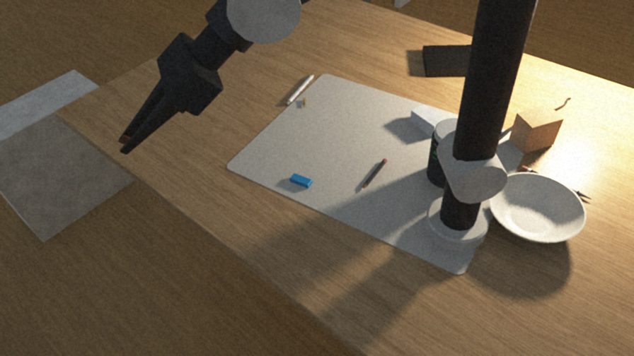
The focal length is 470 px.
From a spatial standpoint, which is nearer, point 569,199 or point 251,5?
point 251,5

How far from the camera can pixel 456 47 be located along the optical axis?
130.8cm

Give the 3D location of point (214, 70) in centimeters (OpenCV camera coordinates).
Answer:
(-13.6, -14.3, 62.6)

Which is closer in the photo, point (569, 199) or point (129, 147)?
point (129, 147)

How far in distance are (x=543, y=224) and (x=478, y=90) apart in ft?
1.288

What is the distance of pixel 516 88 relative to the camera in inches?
47.52

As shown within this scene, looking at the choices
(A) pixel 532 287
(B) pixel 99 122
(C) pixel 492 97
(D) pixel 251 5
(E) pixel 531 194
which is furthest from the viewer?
(B) pixel 99 122

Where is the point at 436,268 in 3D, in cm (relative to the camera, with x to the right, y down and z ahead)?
(21.8, 16.4, 85.7)

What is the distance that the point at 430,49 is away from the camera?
1311mm

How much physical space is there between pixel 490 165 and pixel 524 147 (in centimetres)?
35.8

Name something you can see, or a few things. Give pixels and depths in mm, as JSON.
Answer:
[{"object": "box", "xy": [535, 128], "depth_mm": 993}, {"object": "bowl", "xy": [538, 208], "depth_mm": 929}, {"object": "pencil", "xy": [298, 90], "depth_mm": 1244}]

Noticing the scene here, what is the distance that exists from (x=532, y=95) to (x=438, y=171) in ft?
1.384

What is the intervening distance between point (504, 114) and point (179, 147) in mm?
753

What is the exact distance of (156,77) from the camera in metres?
1.347

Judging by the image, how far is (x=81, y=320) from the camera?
5.389 feet

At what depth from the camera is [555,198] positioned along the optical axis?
927mm

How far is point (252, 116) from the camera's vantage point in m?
1.195

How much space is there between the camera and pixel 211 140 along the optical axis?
3.742 feet
